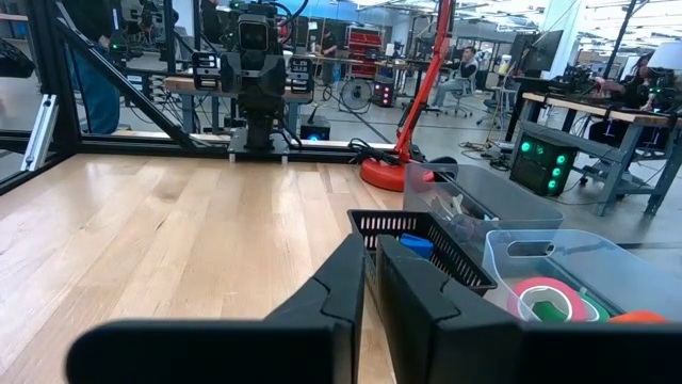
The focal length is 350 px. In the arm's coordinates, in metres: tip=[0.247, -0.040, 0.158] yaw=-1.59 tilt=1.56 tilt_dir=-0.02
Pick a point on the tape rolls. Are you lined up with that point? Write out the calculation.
Tape rolls: at (554, 299)
Where the gripper would land, going straight down: below the picture
Gap right in the picture ≈ 0.199 m
Gap up in the picture ≈ 0.162 m
Picture right, in the arm's axes = (cos(yaw), sin(yaw)) = (cos(-1.59), sin(-1.59)) = (-0.019, -1.000)
Picture up, in the arm's axes = (-sin(yaw), cos(yaw)) = (1.000, -0.019)
Move = gap right × picture right + gap up × picture up = 0.199 × (-0.019, -1.000) + 0.162 × (1.000, -0.019) = (0.158, -0.202) m
Target = tip + move = (0.247, -0.040) + (0.158, -0.202) = (0.405, -0.242) m
Length of the move = √(0.158² + (-0.202)²) = 0.256 m
Lined up (within 0.02 m)? 0.256 ≥ 0.02, so no
